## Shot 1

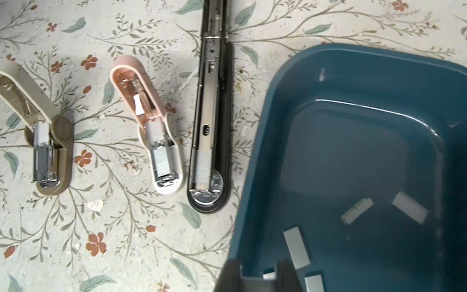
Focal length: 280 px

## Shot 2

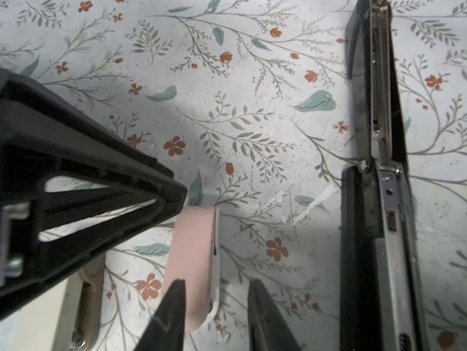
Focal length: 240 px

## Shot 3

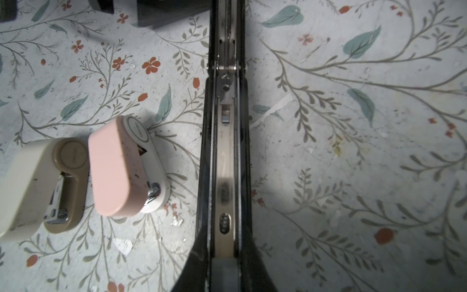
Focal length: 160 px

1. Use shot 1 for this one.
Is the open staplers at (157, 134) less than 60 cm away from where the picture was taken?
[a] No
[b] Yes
b
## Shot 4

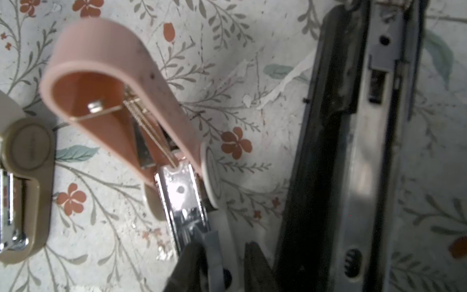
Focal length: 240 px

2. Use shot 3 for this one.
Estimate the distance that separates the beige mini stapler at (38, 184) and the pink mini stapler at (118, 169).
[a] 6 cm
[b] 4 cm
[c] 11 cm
a
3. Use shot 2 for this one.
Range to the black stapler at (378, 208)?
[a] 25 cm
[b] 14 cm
b
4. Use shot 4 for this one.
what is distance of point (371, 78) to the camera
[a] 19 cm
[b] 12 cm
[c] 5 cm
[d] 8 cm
d
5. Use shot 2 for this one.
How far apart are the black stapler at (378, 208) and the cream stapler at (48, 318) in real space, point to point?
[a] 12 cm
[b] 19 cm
b
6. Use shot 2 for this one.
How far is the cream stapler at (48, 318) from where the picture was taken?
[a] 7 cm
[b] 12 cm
b
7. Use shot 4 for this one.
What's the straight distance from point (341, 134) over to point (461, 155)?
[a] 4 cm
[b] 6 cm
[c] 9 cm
b
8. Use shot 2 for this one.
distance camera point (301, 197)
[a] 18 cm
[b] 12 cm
a
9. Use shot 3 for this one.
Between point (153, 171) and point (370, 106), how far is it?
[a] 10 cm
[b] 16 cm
b
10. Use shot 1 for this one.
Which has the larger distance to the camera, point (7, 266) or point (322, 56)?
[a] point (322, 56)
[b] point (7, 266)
b
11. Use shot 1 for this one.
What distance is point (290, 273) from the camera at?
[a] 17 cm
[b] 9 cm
b
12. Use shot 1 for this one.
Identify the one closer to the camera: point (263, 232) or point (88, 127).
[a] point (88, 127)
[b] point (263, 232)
b
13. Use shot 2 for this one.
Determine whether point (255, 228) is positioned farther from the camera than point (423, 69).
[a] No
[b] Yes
a
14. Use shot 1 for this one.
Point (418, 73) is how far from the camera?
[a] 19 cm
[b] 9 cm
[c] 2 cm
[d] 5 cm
a
